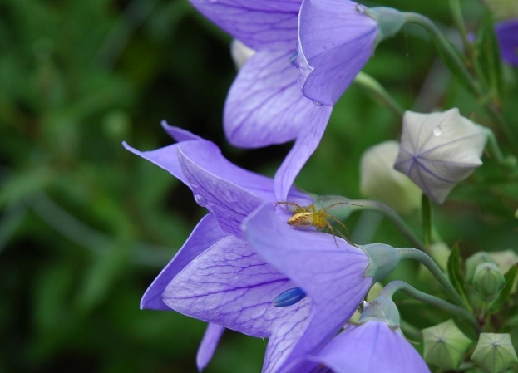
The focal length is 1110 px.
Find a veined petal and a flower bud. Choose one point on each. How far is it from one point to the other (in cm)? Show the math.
Veined petal: pixel (229, 289), depth ≈ 22.4 cm
Flower bud: pixel (439, 150), depth ≈ 25.4 cm
Gap in the image plane ≈ 5.5 cm
Depth gap = 25.4 - 22.4 = 3.0 cm
Straight-line distance = sqrt(gap in the image plane^2 + depth gap^2) = sqrt(5.5^2 + 3.0^2) = 6.3 cm
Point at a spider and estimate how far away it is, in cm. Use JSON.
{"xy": [315, 218], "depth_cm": 23.5}
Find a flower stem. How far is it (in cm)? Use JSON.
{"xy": [429, 301], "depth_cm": 22.5}
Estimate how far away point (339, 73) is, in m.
0.24
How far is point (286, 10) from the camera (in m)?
0.26
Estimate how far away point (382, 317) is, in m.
0.21
